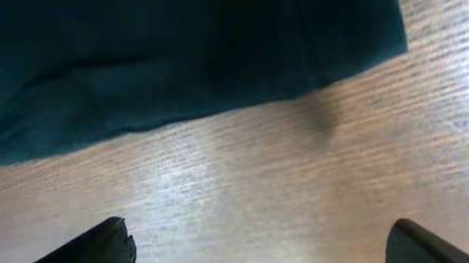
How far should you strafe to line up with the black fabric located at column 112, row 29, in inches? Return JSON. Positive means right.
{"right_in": -1.9}

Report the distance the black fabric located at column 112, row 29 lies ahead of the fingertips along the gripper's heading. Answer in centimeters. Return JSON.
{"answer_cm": 3.8}

